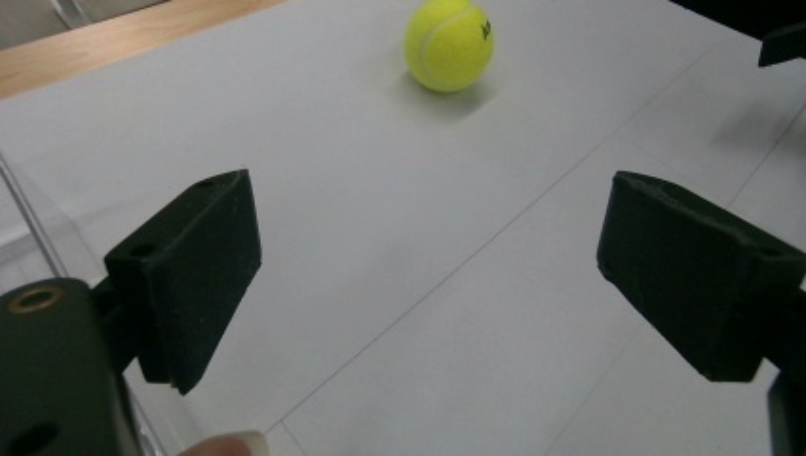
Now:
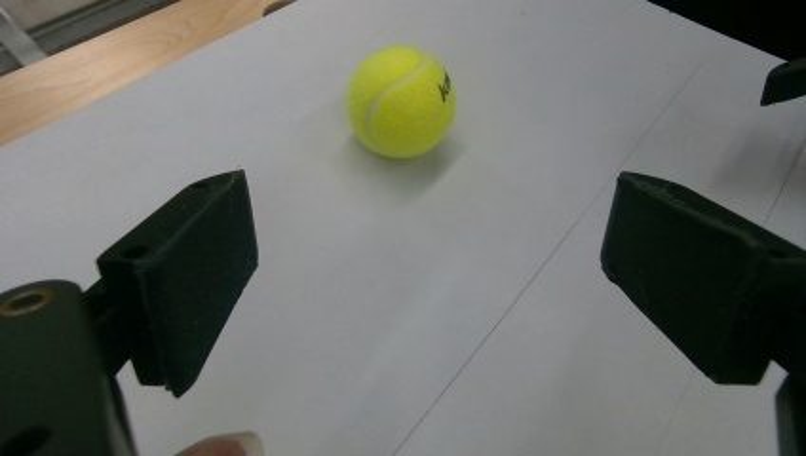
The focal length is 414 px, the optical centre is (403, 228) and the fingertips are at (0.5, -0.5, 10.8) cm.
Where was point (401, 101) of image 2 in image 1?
[451, 34]
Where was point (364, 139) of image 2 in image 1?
[415, 70]
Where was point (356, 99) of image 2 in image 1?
[414, 32]
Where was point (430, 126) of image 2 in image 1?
[473, 58]
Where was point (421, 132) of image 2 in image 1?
[465, 62]
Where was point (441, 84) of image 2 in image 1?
[484, 25]
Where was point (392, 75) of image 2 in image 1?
[445, 12]
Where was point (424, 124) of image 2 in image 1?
[468, 55]
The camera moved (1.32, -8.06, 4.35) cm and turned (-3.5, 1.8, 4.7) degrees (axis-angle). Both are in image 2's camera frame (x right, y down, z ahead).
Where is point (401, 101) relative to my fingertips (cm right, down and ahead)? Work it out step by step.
In image 1: (451, 34)
Lens distortion: small
With the camera's turn undone = (451, 34) rotated by (3.5, -1.8, -4.7) degrees = (422, 0)
Shift in y = 0 − 101 = -101 px
Pixels from centre = 0 − 228 = -228 px
Depth = (focal length × move down − pixels from centre × move ahead) / shift = (414 × (-8.06) − (-228) × 4.35) / (-101) = (-3336.84 − (-991.8)) / (-101) = -2345.04 / (-101) = 23.2 cm
Right of the camera = (x − centre x) × depth / focal length = (401 − 403) × 23.2 / 414 = -0.1 cm
Down from the camera = (y − centre y) × depth / focal length = (101 − 228) × 23.2 / 414 = -7.1 cm
Offset = (right, down, depth) − fingertips = (-0.1, -7.1, 23.2) − (0.5, -0.5, 10.8) = (-0.6, -6.6, 12.4) cm
Between the fingers? no
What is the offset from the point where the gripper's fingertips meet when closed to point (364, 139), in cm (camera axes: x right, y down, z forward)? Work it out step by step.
In image 1: (415, 70)
Lens distortion: small
With the camera's turn undone = (415, 70) rotated by (3.5, -1.8, -4.7) degrees = (388, 40)
Shift in y = 40 − 139 = -99 px
Pixels from centre = 40 − 228 = -188 px
Depth = (focal length × move down − pixels from centre × move ahead) / shift = (414 × (-8.06) − (-188) × 4.35) / (-99) = (-3336.84 − (-817.8)) / (-99) = -2519.04 / (-99) = 25.4 cm
Right of the camera = (x − centre x) × depth / focal length = (364 − 403) × 25.4 / 414 = -2.4 cm
Down from the camera = (y − centre y) × depth / focal length = (139 − 228) × 25.4 / 414 = -5.5 cm
Offset = (right, down, depth) − fingertips = (-2.4, -5.5, 25.4) − (0.5, -0.5, 10.8) = (-2.9, -5.0, 14.6) cm
Between the fingers? no
